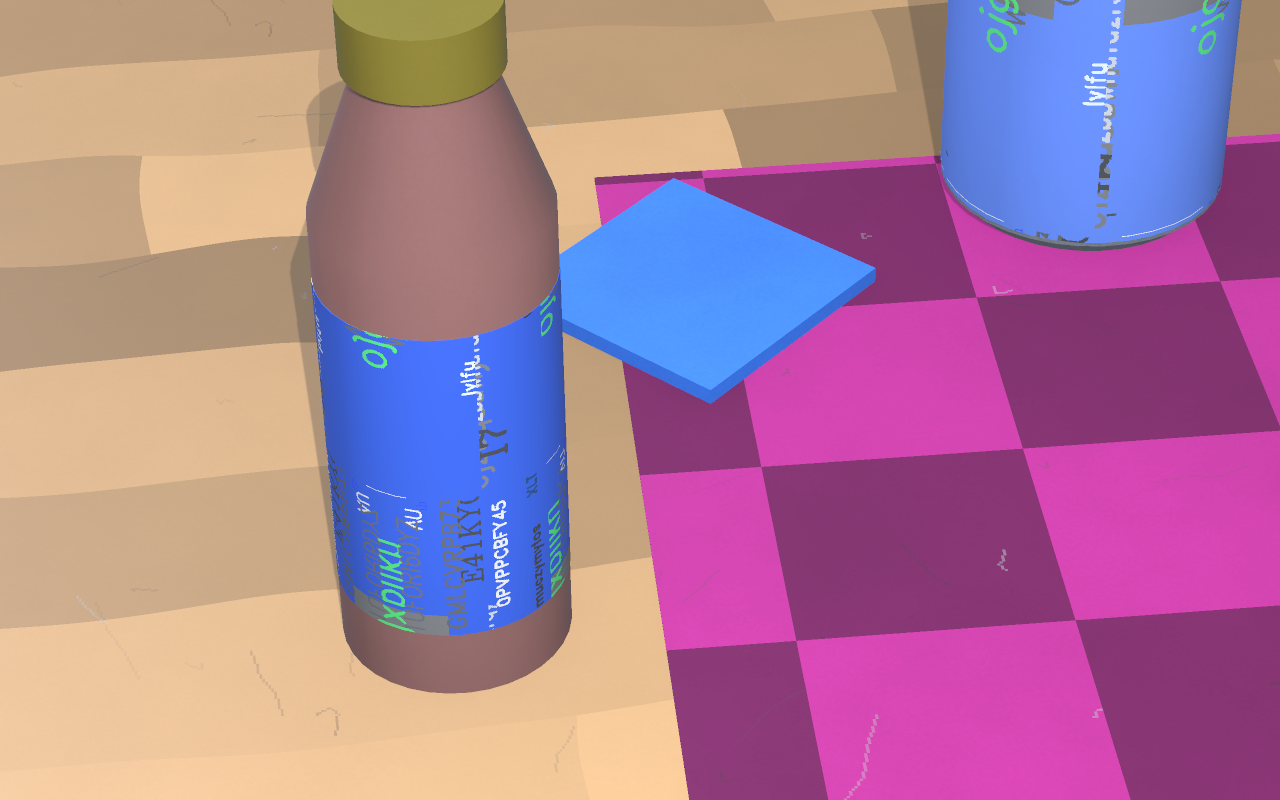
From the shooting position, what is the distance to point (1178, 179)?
74.5cm

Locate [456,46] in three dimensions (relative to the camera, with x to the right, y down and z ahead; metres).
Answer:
(-0.031, -0.060, 0.562)

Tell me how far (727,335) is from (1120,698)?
0.449ft

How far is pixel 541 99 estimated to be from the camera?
0.812 m

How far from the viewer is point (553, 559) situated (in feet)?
2.077

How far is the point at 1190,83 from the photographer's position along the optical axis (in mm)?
730

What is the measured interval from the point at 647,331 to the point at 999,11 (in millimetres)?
105

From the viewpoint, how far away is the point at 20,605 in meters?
0.661

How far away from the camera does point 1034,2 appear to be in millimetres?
717

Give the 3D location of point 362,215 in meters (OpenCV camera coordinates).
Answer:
(-0.049, -0.032, 0.579)

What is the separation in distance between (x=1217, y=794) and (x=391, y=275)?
0.182 metres

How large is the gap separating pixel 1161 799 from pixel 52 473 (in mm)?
244

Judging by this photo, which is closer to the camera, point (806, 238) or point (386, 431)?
point (386, 431)

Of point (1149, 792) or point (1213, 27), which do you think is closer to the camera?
point (1149, 792)

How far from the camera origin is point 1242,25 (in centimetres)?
83.6

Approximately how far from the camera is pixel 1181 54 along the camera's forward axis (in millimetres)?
724

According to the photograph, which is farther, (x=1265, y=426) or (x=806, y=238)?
(x=806, y=238)

